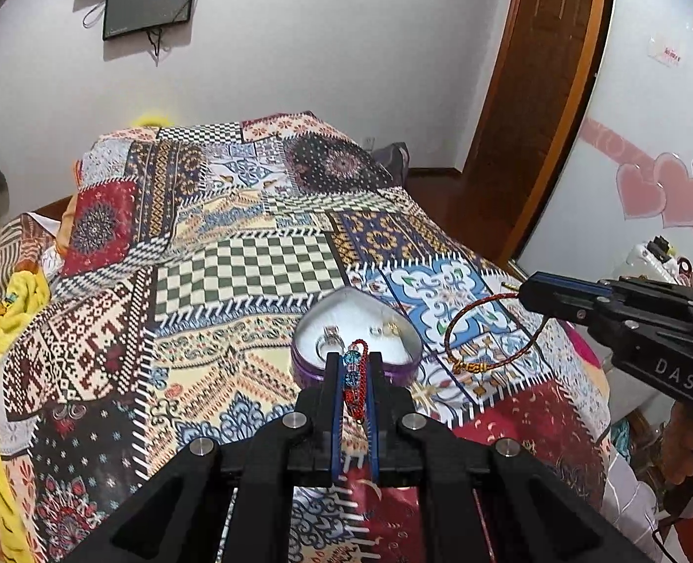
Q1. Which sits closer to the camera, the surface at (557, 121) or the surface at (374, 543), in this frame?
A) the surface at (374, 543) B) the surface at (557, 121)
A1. A)

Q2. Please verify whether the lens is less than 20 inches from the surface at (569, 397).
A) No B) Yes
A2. B)

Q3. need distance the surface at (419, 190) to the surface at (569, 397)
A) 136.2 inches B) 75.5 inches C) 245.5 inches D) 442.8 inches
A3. B)

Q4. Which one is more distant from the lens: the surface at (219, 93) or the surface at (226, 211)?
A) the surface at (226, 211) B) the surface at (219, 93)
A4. B)

